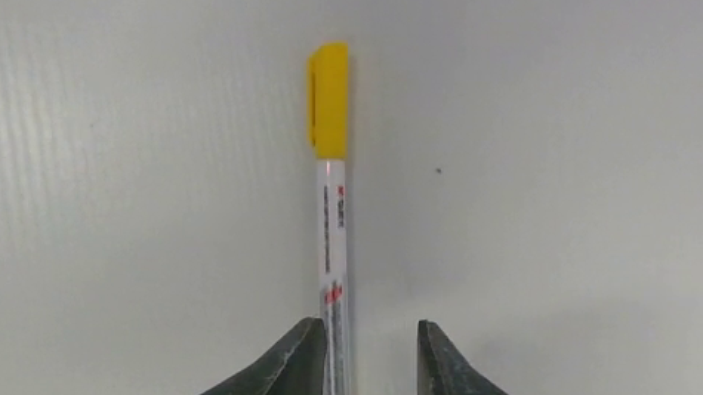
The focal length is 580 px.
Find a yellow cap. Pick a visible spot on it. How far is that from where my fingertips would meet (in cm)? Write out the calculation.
Where the fingertips would meet: at (398, 336), depth ≈ 14.9 cm
Yellow cap: at (330, 59), depth ≈ 20.6 cm
Forward = object depth - fingertip depth = 20.6 - 14.9 = 5.7 cm
Right of the fingertips ≈ -2.4 cm
Down from the fingertips ≈ -9.1 cm
Straight-line distance = √(forward² + right² + down²) = √(5.7² + (-2.4)² + (-9.1)²) = 11.0 cm
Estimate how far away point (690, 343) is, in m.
0.247
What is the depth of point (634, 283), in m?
0.240
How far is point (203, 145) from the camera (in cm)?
20.5
